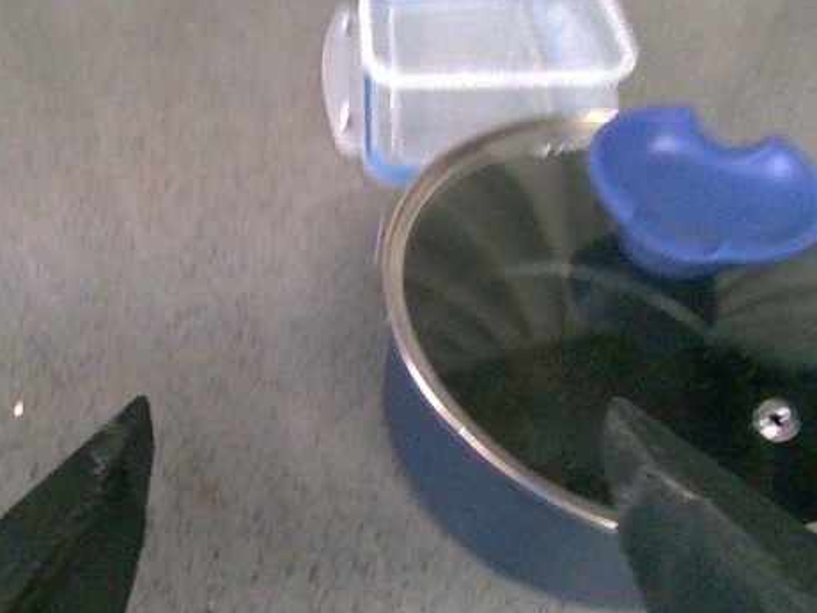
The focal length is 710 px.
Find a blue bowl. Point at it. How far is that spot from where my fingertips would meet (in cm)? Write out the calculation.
Where the fingertips would meet: at (362, 416), depth ≈ 10.0 cm
Blue bowl: at (699, 206), depth ≈ 19.2 cm
Ahead = object depth − fingertip depth = 19.2 − 10.0 = 9.2 cm
Right of the fingertips ≈ 9.9 cm
Down from the fingertips ≈ -3.7 cm
Distance = √(ahead² + right² + down²) = √(9.2² + 9.9² + (-3.7)²) = 14.0 cm
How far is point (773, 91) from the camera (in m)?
0.45
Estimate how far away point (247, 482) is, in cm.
28.5
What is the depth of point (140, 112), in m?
0.45
